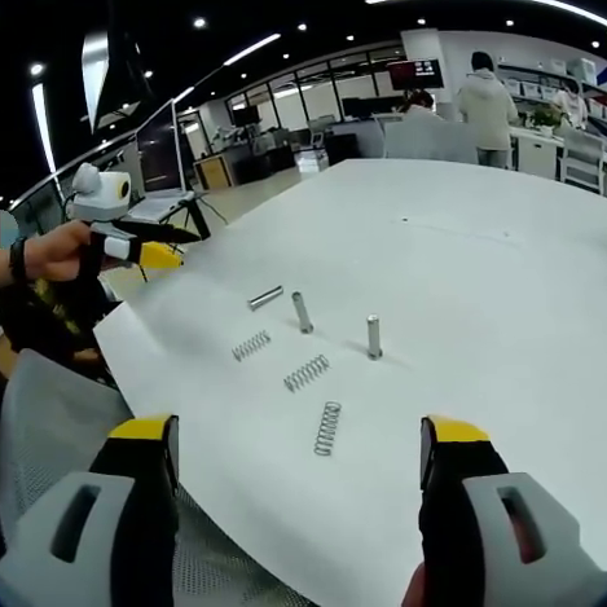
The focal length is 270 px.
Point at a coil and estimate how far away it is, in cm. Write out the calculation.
Location: (259, 341)
Edges: (235, 356), (268, 335)
Size in pixels = sqrt((268 - 235)^2 + (356 - 335)^2) = 39 px
Actual size ≈ 5.2 cm
Distance = focal length * actual size / size in pixels = 270 * 5.2 / 39 = 36.0 cm
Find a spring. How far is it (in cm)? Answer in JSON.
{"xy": [325, 439], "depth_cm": 23.3}
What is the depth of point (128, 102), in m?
3.60
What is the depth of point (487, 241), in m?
0.40
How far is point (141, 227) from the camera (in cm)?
33.5
